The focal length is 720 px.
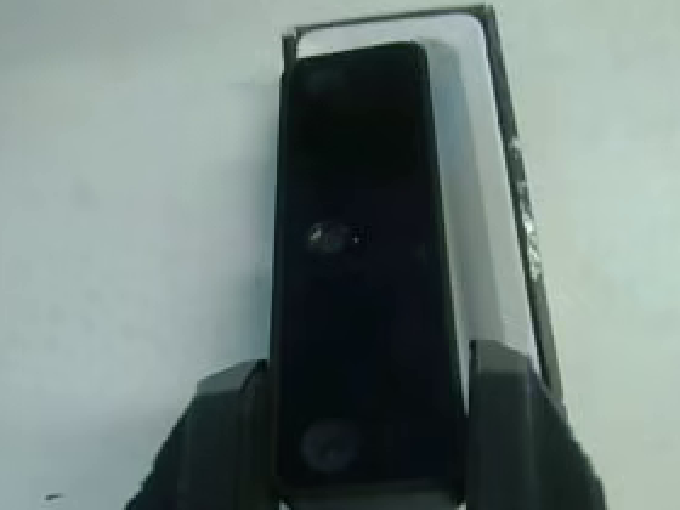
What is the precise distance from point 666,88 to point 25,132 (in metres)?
0.167

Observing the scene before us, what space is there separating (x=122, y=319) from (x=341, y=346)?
77 mm

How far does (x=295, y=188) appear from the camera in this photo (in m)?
0.140

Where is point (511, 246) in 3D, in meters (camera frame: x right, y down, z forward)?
(0.035, -0.002, 0.151)

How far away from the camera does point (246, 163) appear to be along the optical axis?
0.631 ft

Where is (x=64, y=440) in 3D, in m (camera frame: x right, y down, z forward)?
(-0.063, 0.042, 0.162)

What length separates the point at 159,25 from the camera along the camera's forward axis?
0.707 feet

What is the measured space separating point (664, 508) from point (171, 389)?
11.2cm

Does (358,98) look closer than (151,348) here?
Yes

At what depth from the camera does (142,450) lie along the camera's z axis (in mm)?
159

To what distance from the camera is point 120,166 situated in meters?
0.195

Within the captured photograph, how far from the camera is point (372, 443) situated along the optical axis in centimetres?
10.7

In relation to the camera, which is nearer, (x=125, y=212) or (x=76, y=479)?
(x=76, y=479)

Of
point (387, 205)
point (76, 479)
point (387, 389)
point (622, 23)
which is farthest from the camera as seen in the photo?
point (622, 23)

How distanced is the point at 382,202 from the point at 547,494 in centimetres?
6.8

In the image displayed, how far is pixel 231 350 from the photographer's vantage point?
168mm

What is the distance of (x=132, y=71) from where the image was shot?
0.209 metres

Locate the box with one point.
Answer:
[394,27]
